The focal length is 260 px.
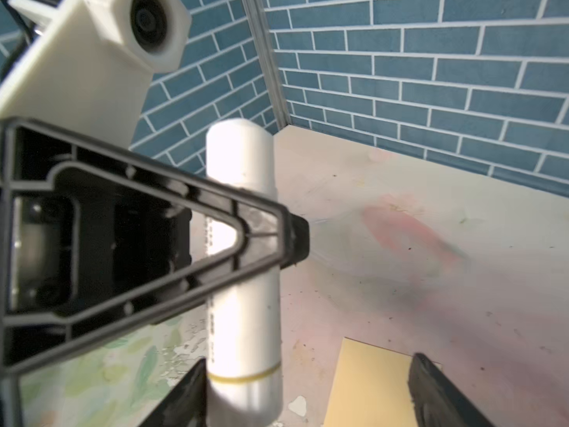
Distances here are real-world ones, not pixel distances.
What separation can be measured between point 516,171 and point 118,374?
2.248 feet

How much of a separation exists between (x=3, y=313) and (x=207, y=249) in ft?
0.162

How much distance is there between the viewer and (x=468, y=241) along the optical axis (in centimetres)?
36.2

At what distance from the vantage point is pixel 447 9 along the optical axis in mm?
379

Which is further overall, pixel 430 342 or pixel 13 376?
pixel 430 342

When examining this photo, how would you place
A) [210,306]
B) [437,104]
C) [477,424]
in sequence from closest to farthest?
[477,424]
[210,306]
[437,104]

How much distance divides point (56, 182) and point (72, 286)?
2.8 cm

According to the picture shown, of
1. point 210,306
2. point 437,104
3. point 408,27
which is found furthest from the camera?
point 437,104

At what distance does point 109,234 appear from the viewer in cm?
9.0

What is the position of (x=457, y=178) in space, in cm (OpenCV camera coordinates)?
(31.8, -5.9, 45.4)

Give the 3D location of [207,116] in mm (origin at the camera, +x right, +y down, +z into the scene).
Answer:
(-185, -224, 680)

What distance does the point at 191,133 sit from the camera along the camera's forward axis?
66.7 centimetres

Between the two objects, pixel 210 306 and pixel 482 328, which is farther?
pixel 482 328

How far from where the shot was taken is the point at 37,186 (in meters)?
0.077

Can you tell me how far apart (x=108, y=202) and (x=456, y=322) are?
1.164 feet

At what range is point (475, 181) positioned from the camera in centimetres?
43.9

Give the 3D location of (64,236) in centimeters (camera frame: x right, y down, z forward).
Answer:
(-6.4, 0.6, 8.4)

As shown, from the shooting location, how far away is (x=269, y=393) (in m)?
0.080

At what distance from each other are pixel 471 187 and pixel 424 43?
242 millimetres

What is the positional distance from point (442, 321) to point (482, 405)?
3.25 inches

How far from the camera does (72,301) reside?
7.9cm

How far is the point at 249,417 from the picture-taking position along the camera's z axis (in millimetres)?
78

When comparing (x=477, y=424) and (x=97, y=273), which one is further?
(x=97, y=273)
